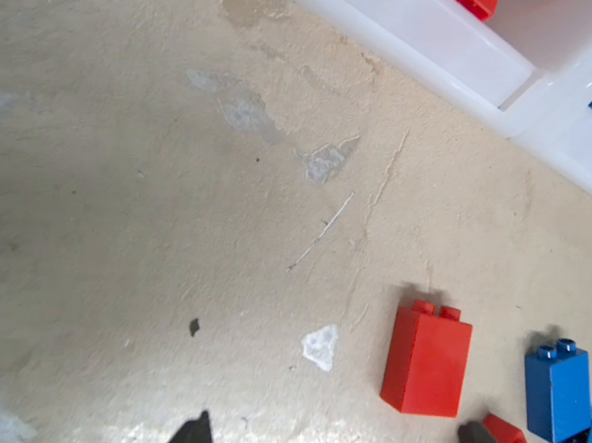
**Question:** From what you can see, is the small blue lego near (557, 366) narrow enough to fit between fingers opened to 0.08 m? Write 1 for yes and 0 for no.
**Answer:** 1

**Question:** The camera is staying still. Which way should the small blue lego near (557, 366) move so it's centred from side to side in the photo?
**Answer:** left

